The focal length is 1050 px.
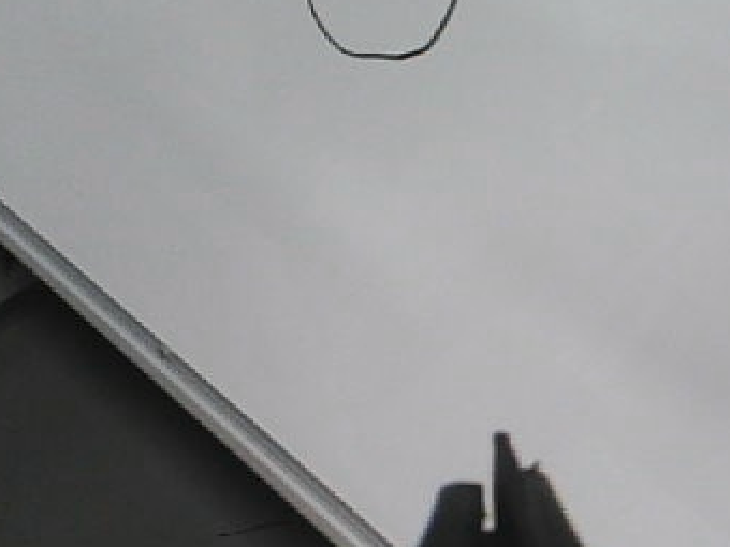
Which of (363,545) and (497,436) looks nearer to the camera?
(497,436)

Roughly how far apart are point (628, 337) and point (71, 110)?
29.1 cm

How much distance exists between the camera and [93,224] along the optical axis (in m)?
0.515

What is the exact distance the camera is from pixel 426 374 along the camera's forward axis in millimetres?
410

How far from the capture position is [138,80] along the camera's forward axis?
1.582ft

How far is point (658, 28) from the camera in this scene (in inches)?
13.12

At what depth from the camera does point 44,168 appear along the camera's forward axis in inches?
20.87

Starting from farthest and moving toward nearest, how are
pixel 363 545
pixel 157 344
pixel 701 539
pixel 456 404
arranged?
1. pixel 157 344
2. pixel 363 545
3. pixel 456 404
4. pixel 701 539

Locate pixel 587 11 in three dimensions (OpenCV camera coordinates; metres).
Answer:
(0.074, -0.088, 0.349)

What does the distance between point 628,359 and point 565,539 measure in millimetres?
269

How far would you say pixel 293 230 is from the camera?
1.449 feet

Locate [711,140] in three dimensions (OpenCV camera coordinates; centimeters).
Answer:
(11.0, -4.2, 32.7)

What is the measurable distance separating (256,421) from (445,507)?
37.3 cm

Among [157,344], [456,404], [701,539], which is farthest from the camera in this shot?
[157,344]

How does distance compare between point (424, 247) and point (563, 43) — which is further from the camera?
point (424, 247)

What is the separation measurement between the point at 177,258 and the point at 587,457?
211 millimetres

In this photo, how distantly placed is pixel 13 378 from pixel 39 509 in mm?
176

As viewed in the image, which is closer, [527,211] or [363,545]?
[527,211]

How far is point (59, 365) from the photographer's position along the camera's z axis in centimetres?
131.9

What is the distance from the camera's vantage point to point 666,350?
13.64 inches

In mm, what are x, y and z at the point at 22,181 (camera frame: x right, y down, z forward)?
(-166, -45, 542)

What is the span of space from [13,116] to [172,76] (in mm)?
111

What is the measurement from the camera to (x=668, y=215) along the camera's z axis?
1.114ft
